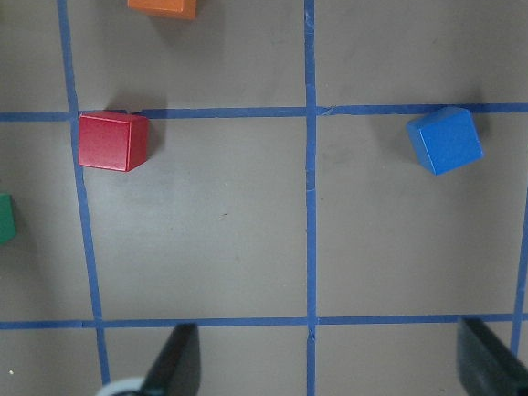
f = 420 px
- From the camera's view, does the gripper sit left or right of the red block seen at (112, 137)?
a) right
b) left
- a
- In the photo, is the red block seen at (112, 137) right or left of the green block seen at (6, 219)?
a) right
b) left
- a
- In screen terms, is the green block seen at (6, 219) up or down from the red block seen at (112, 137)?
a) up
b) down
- b
